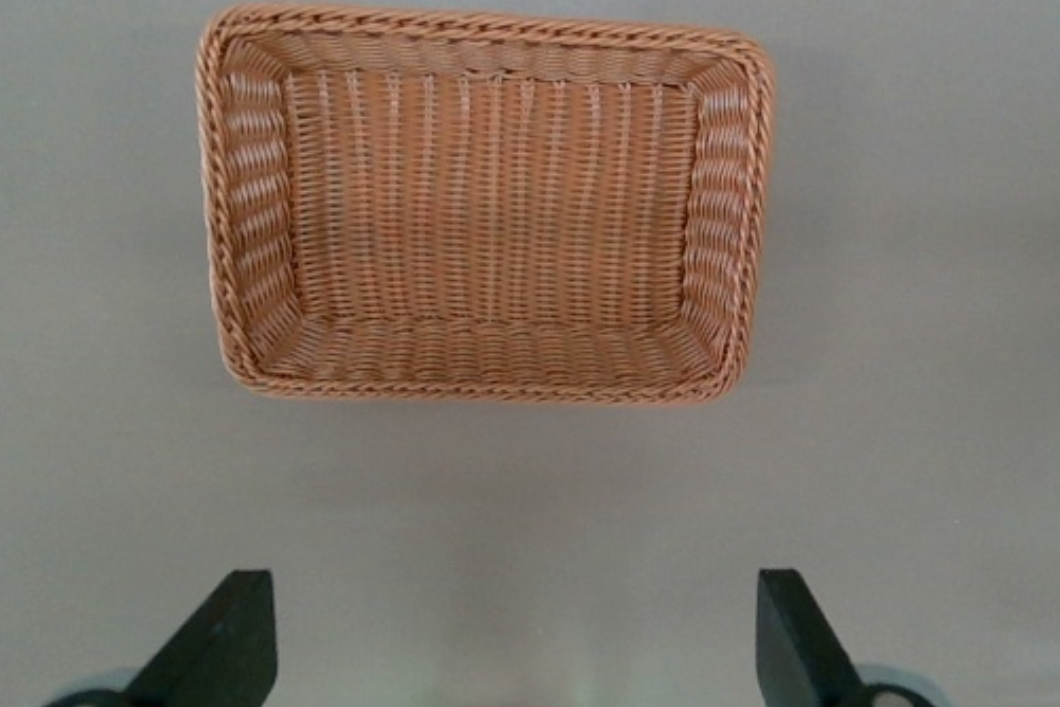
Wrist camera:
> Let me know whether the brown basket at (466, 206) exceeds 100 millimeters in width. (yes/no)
Yes.
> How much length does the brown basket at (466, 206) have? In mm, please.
343 millimeters.
